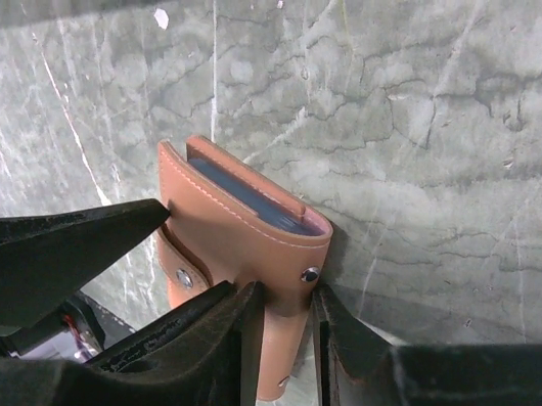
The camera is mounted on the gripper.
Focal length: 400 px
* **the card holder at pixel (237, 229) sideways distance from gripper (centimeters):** 2.0 left
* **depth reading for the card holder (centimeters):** 13.6
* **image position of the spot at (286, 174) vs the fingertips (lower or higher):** higher
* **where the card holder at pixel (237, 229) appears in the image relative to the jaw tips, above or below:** above
